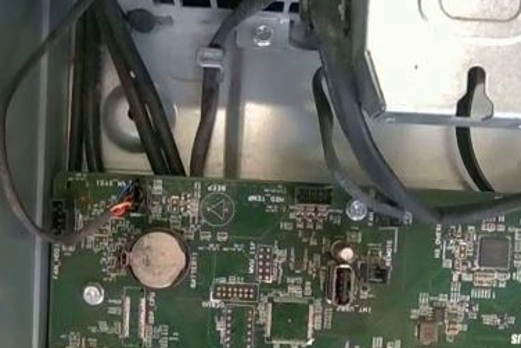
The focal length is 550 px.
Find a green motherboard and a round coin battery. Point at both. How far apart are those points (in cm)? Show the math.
Green motherboard: pixel (293, 316), depth: about 20.3 cm
Round coin battery: pixel (155, 258), depth: about 19.5 cm
Gap in the image plane: about 5.4 cm
Depth gap = 20.3 - 19.5 = 0.8 cm
Distance = sqrt(gap in the image plane^2 + depth gap^2) = sqrt(5.4^2 + 0.8^2) = 5.5 cm
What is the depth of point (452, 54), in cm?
11.7
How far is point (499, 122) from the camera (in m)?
0.12
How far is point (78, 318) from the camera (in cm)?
20.2
